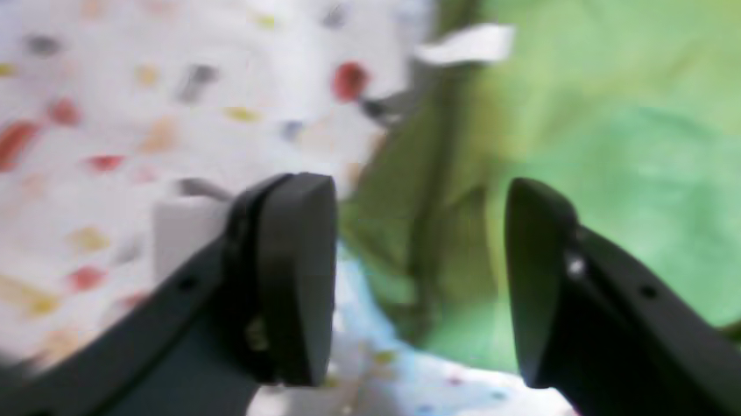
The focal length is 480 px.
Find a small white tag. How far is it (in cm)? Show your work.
Location: (478, 45)
Endpoints: (419, 47), (513, 42)
Size in pixels = √((513 - 419)² + (47 - 42)²) = 94 px
Physical size ≈ 3.1 cm
Distance from the camera = focal length × physical size / size in pixels = 480 × 3.1 / 94 = 15.8 cm
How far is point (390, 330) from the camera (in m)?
0.179
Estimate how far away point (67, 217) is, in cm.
16.0
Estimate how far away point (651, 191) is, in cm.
15.7
